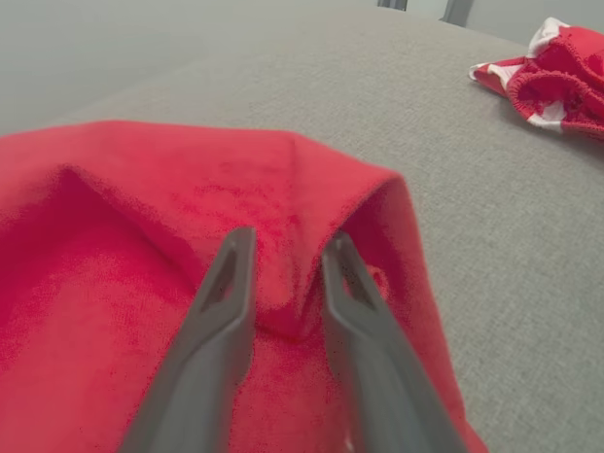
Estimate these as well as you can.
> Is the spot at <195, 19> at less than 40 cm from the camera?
No.
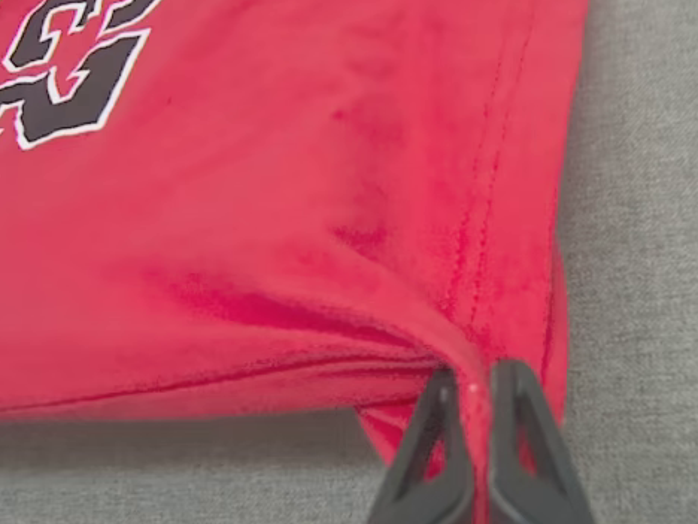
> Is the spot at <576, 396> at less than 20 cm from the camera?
Yes.
